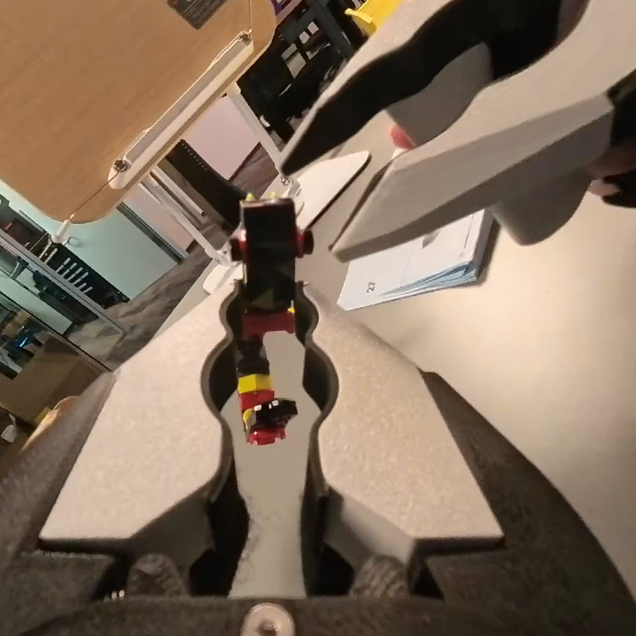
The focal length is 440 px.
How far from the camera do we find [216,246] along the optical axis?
151.11 inches

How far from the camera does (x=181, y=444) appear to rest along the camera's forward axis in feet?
0.248

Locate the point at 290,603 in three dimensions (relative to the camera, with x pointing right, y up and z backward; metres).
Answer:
(-0.003, -0.034, -0.052)

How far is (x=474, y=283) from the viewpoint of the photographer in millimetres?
240

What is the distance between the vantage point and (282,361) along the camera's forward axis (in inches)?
12.28

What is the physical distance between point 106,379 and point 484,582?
75mm

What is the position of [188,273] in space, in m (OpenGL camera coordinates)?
(-1.166, 0.392, -3.853)

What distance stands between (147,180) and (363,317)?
0.296 m

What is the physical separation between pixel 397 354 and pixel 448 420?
0.83 inches

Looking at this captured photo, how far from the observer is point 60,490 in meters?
0.066

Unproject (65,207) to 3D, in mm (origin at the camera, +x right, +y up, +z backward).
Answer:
(-236, 103, -394)

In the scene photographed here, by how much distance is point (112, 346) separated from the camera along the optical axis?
3.998m

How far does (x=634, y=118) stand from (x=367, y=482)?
94 millimetres

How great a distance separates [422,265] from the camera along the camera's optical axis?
0.889 ft

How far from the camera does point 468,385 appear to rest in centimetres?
19.6

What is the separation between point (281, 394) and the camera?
0.928 ft
